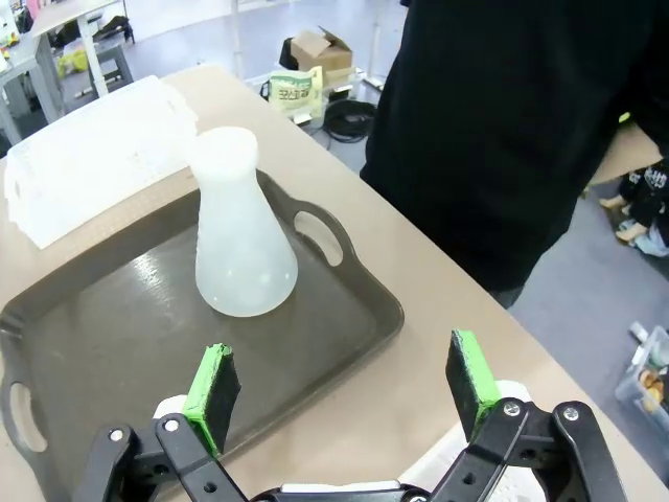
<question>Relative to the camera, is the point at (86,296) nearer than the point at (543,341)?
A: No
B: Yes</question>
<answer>B</answer>
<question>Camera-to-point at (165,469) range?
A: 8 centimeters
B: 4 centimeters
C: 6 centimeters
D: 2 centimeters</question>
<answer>A</answer>
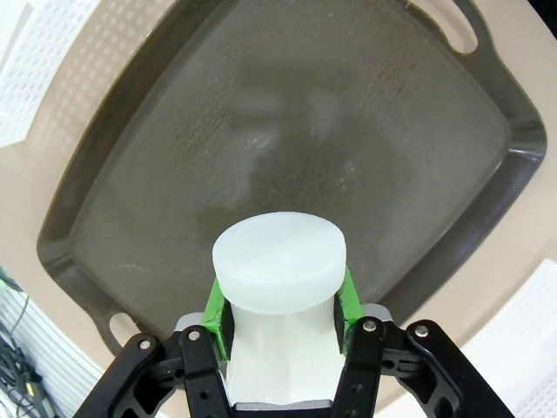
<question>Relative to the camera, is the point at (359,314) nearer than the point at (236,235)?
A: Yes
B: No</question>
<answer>A</answer>
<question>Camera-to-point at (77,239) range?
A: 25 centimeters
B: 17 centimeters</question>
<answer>A</answer>
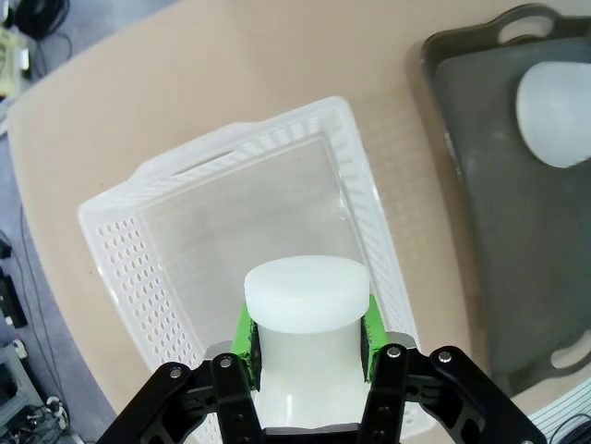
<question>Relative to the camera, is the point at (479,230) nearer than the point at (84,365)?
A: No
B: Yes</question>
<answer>B</answer>
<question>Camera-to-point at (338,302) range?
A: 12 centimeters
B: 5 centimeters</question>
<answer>A</answer>
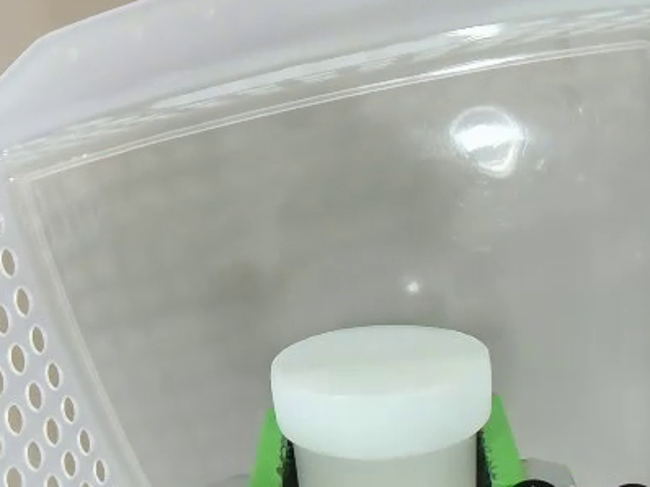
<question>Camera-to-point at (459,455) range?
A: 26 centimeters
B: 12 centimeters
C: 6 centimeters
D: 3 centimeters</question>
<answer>B</answer>
